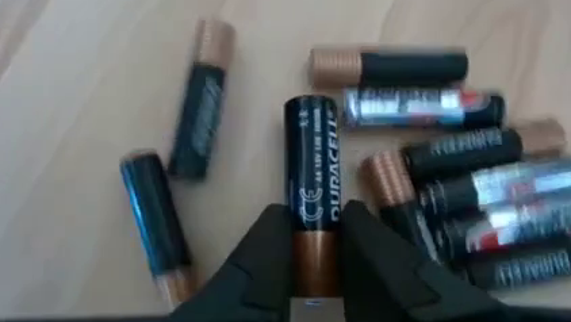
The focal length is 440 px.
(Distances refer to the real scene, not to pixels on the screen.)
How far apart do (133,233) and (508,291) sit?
9.9 centimetres

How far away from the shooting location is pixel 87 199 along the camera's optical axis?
0.385 feet

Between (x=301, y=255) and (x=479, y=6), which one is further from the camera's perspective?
(x=479, y=6)

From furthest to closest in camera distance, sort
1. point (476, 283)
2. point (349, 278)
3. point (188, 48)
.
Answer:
point (188, 48) > point (476, 283) > point (349, 278)

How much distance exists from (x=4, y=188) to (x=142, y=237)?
0.149 feet

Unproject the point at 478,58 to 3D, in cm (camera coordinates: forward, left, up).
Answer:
(13.2, -5.7, 3.0)

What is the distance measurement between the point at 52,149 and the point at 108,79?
0.025 meters

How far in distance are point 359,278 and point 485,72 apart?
8.3 centimetres

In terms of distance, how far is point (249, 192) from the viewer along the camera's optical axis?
0.387 ft

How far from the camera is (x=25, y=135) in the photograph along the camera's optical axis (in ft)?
0.395

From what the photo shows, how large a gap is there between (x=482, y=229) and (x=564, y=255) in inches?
0.84

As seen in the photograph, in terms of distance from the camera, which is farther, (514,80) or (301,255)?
(514,80)

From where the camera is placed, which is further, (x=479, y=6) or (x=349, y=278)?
(x=479, y=6)

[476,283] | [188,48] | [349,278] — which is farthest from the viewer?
[188,48]

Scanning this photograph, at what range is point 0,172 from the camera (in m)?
0.118

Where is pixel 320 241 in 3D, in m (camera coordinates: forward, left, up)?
(0.096, -0.007, -0.017)

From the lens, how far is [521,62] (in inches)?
5.22

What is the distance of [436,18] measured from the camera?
134mm

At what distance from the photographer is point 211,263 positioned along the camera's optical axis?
4.40 inches

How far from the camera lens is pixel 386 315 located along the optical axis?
0.067 m

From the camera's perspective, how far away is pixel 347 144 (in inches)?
4.70

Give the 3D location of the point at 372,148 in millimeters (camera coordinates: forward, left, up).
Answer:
(120, -24, 4)
